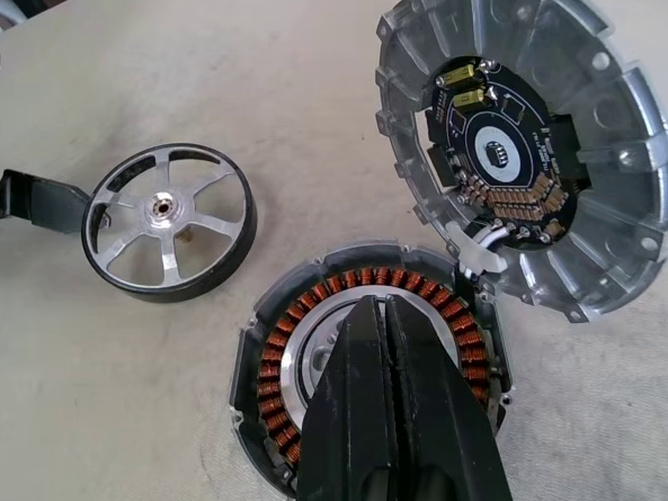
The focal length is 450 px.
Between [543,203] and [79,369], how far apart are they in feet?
0.596

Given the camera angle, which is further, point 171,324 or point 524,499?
point 171,324

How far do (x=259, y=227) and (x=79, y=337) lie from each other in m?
0.091

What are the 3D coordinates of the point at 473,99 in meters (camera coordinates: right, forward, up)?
(0.030, 0.096, 0.033)

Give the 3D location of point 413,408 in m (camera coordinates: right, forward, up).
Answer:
(0.012, 0.066, -0.023)

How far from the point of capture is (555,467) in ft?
0.393

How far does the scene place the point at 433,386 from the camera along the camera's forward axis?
0.069 metres

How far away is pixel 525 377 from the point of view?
0.134 meters

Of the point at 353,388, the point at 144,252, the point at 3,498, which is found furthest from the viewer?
the point at 144,252

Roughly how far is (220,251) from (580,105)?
16.0cm

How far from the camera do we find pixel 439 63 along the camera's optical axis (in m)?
0.096

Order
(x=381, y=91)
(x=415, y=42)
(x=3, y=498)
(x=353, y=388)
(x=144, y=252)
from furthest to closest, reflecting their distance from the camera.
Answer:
(x=144, y=252), (x=3, y=498), (x=381, y=91), (x=415, y=42), (x=353, y=388)

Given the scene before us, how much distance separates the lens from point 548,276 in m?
0.102

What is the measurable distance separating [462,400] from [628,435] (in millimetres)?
85

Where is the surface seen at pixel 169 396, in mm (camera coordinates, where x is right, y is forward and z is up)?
(-60, 161, -53)

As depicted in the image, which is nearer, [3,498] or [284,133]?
[3,498]

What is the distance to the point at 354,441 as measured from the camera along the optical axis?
6.1 centimetres

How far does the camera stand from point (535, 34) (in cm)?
7.1

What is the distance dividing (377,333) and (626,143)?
5.0 centimetres

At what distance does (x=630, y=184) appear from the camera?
70 mm

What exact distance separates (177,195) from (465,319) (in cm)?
12.9

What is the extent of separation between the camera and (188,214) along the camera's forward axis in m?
0.185

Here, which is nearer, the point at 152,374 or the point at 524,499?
the point at 524,499
